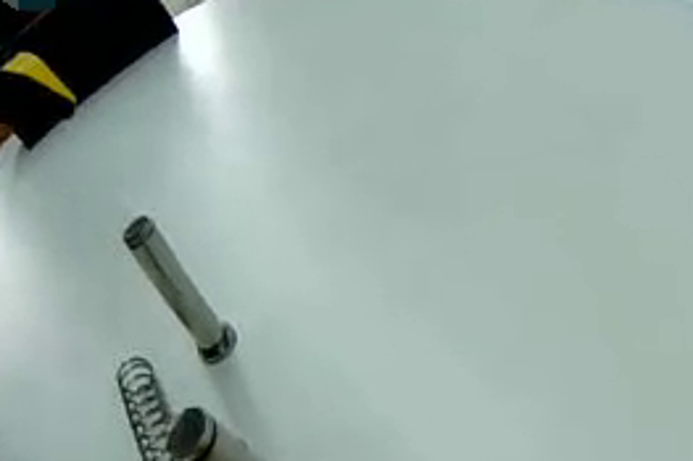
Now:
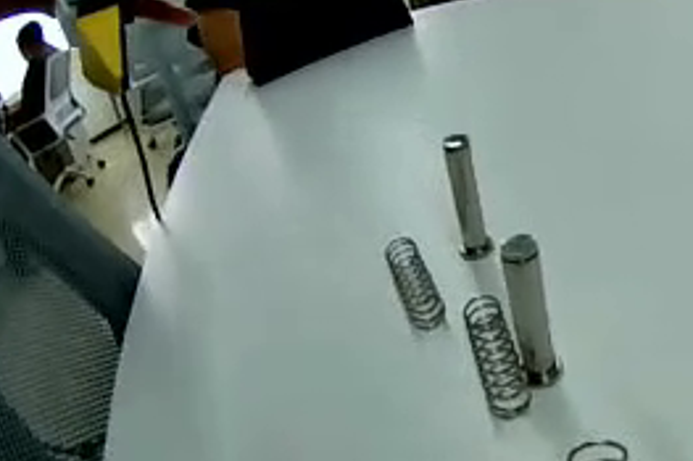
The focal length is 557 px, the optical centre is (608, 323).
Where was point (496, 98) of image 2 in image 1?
[246, 107]
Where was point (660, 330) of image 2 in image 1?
[452, 432]
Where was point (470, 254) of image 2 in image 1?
[210, 356]
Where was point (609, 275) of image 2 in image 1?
[376, 351]
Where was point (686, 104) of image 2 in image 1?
[467, 62]
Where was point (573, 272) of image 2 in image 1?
[330, 357]
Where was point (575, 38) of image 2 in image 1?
[342, 6]
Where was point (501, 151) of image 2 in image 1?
[246, 182]
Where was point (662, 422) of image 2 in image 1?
out of view
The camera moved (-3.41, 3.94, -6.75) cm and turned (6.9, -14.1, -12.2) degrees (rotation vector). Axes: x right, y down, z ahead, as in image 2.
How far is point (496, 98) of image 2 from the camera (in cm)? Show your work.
In image 1: (246, 107)
Lens distortion: too large to triangulate
Estimated depth ≈ 40.4 cm
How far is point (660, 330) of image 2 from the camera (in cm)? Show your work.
In image 1: (452, 432)
Lens distortion: too large to triangulate
Estimated depth ≈ 21.8 cm
